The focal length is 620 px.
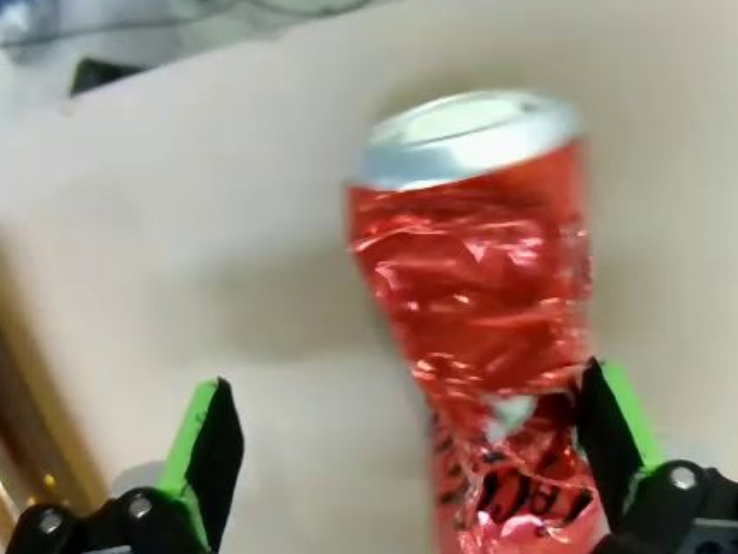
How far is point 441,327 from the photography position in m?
0.124

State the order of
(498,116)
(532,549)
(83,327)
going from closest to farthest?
1. (498,116)
2. (532,549)
3. (83,327)

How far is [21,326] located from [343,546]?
0.428 ft

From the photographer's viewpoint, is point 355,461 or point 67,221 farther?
point 355,461

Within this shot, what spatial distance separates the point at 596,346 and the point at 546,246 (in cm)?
7.4

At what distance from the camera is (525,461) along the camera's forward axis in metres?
0.137

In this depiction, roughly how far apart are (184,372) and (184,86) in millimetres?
83

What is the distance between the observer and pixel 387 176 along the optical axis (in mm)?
117

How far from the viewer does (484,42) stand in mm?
143

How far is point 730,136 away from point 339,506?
0.166 m

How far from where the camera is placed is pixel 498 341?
0.123 m

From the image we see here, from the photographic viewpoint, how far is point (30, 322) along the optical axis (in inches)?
6.87

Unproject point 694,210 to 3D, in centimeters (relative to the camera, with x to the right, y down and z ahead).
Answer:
(9.1, -1.8, 15.9)

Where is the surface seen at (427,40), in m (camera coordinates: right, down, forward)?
(0.014, -0.057, 0.143)

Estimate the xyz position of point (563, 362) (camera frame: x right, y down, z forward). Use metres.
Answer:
(0.040, 0.018, 0.126)

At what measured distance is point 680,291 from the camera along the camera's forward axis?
16.9cm

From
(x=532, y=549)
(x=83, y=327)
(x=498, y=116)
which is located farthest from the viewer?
(x=83, y=327)

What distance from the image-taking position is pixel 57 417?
0.189m

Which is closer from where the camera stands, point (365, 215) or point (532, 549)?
point (365, 215)

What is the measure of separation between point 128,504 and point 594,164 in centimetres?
13.4

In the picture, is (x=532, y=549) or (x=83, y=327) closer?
(x=532, y=549)

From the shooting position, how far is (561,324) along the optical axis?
0.122 m

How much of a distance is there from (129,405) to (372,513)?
87 mm
